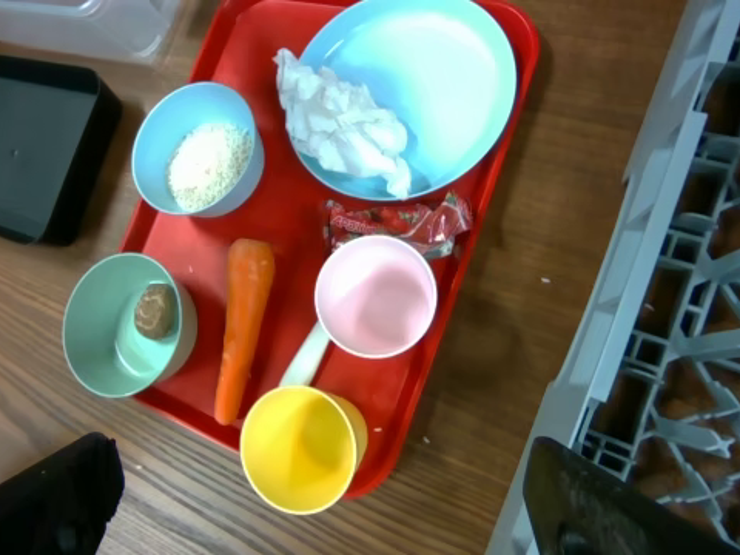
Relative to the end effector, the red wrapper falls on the right.
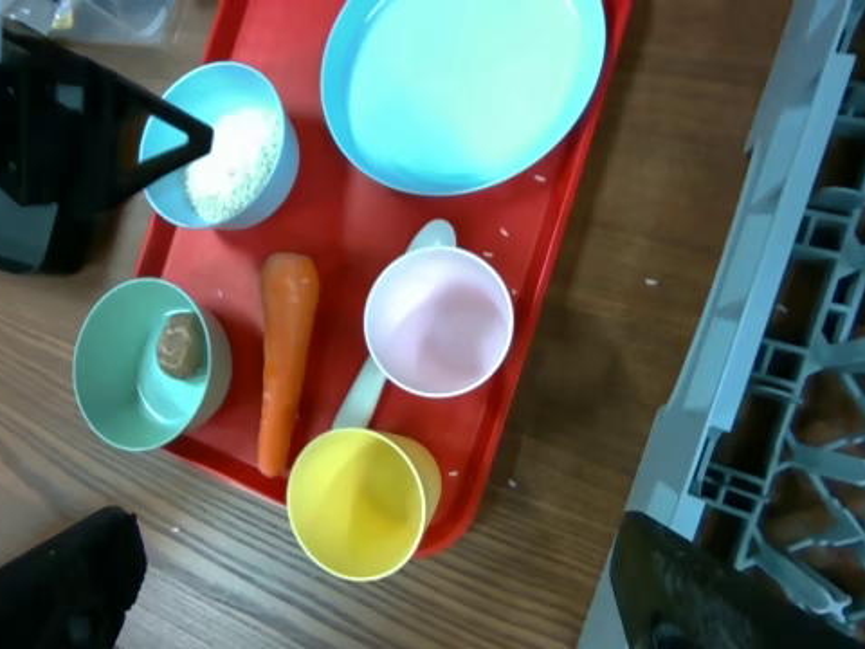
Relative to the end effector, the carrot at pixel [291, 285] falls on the left.
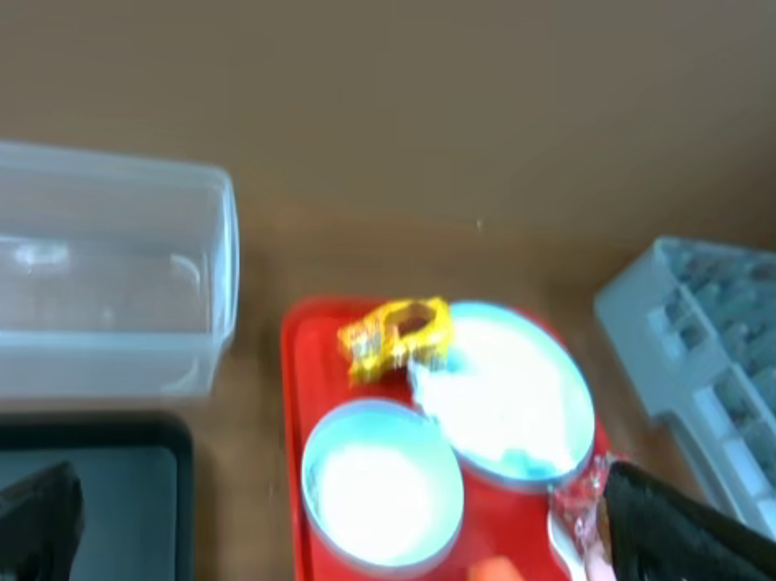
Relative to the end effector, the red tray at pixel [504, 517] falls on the right.
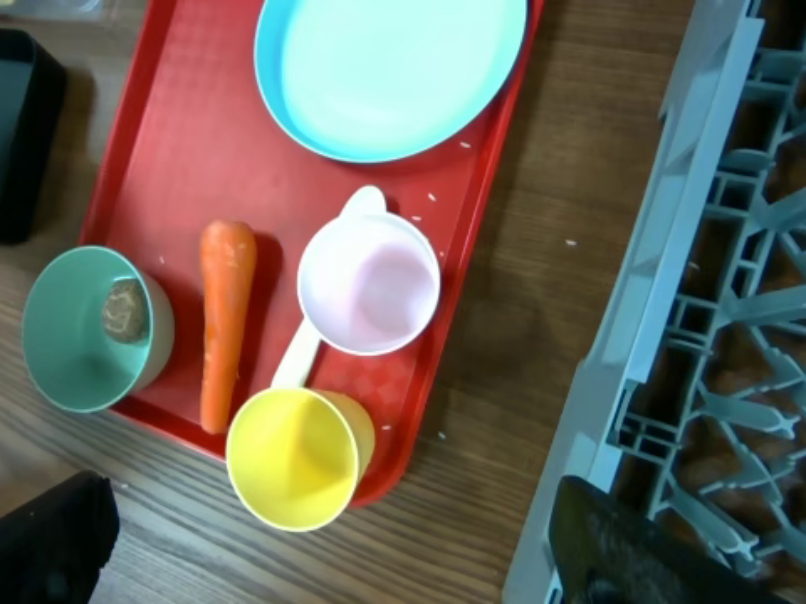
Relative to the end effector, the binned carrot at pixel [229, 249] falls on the left.
